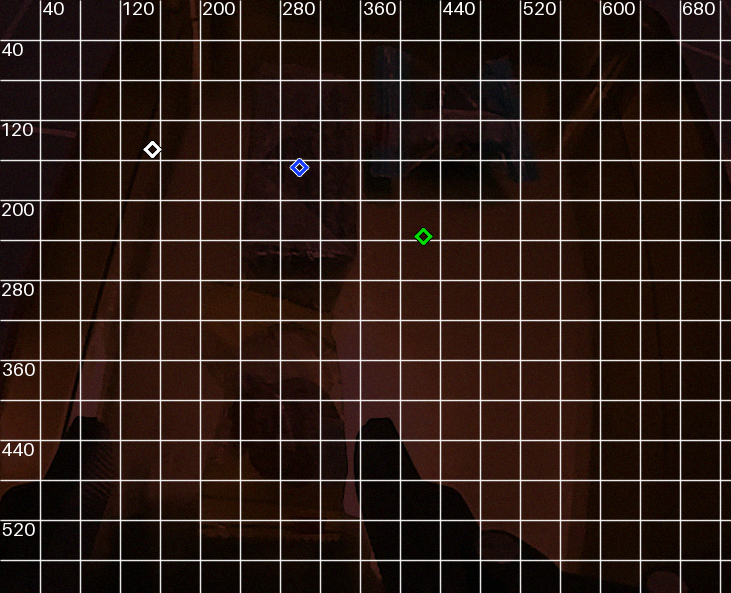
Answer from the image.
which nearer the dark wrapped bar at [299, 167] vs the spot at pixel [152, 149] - the dark wrapped bar at [299, 167]
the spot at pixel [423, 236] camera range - 19 centimetres
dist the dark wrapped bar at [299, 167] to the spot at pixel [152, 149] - 6 centimetres
